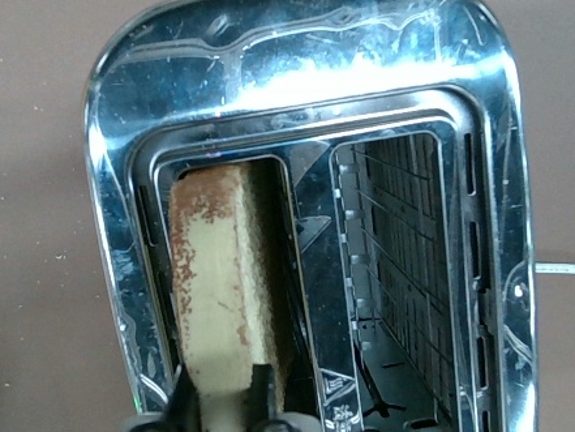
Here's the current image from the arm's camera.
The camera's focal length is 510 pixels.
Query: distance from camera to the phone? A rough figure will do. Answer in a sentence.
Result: No phone in view, so I can't say.
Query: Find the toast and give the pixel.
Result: (x=223, y=272)
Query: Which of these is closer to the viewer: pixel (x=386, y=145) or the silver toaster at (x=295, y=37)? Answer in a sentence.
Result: Between pixel (x=386, y=145) and the silver toaster at (x=295, y=37), the one closer to the camera is the silver toaster at (x=295, y=37).
